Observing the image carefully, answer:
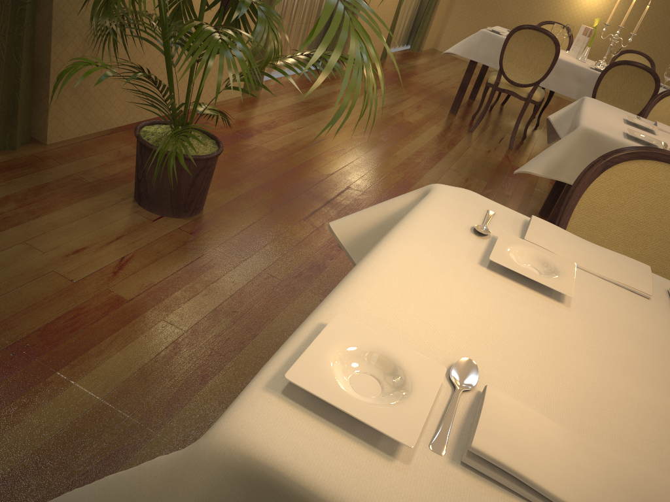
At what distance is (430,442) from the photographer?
65 cm

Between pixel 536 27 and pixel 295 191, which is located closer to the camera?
pixel 295 191

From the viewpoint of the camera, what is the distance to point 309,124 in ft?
12.8

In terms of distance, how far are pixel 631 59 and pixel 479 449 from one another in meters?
6.23

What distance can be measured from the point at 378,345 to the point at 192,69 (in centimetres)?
179

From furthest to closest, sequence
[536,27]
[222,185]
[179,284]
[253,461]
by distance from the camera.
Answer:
1. [536,27]
2. [222,185]
3. [179,284]
4. [253,461]

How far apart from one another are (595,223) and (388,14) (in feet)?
16.6

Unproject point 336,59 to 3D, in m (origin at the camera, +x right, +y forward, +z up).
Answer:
(0.00, 1.62, 0.54)

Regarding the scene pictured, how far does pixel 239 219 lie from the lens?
2520 mm

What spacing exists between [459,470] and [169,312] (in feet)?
4.63

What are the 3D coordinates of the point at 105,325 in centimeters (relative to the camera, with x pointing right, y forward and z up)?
(-69, 174, -22)

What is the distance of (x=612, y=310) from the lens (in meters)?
1.08

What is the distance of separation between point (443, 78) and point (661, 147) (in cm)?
435

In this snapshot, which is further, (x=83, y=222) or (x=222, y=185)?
(x=222, y=185)

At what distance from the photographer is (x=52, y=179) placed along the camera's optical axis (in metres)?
2.35

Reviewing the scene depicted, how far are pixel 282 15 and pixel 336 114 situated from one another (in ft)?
10.1

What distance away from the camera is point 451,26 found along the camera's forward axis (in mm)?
8299

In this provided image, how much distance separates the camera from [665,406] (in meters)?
0.86

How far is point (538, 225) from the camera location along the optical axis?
1283 millimetres

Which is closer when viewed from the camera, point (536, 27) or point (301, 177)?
point (301, 177)

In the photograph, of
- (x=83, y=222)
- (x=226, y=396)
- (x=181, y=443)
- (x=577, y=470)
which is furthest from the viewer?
(x=83, y=222)

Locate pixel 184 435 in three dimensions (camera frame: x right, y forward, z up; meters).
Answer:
(-0.38, 1.49, -0.47)

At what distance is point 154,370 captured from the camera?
5.40 ft
